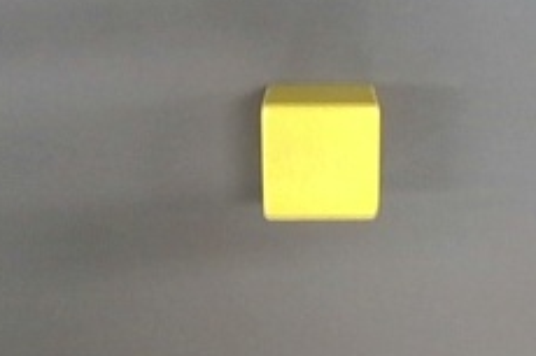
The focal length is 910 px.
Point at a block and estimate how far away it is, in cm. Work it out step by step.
Location: (320, 154)
Edge pixels: (259, 153), (381, 153)
Size in pixels = 381 − 259 = 122 px
Physical size ≈ 5.1 cm
Depth = focal length × physical size / size in pixels = 910 × 5.1 / 122 = 38.0 cm
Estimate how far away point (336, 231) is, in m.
0.435
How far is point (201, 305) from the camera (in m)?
0.447
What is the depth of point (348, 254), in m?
0.438
